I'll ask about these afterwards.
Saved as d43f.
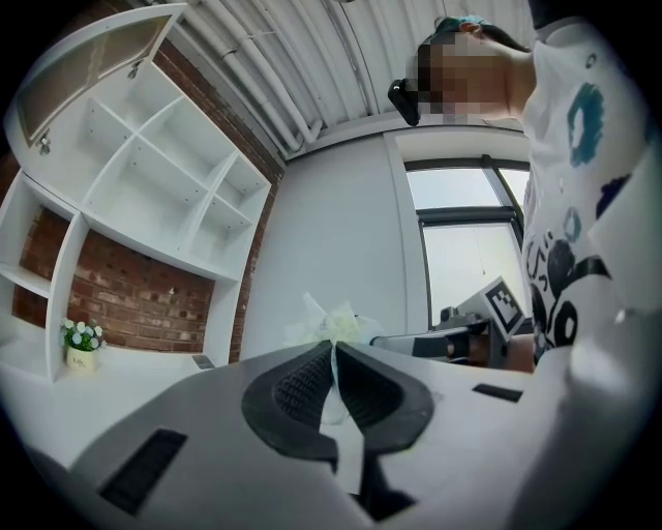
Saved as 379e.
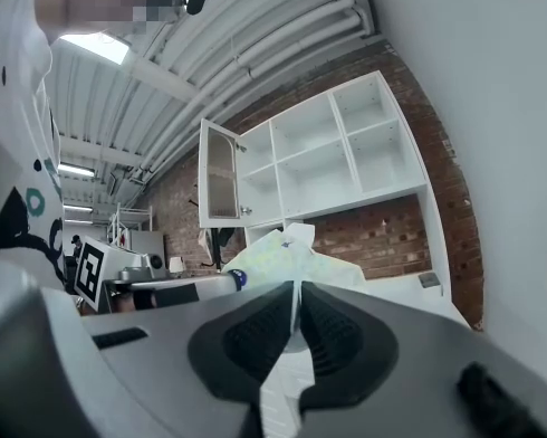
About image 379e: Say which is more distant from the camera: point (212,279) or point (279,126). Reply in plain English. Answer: Point (279,126) is further.
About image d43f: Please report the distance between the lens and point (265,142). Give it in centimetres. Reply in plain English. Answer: It's about 122.3 cm away.
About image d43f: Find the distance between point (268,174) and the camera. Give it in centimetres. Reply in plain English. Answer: Roughly 132.2 cm from the viewpoint.
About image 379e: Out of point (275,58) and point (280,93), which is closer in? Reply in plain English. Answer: Closer: point (275,58)
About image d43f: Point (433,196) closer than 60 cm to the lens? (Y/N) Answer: N
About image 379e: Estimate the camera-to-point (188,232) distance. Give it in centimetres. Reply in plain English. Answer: 211.3 cm or so.
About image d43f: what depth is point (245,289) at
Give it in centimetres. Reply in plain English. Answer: Approximately 106.8 cm.
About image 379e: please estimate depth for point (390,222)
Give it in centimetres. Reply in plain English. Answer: Point (390,222) sits about 83.8 cm away.
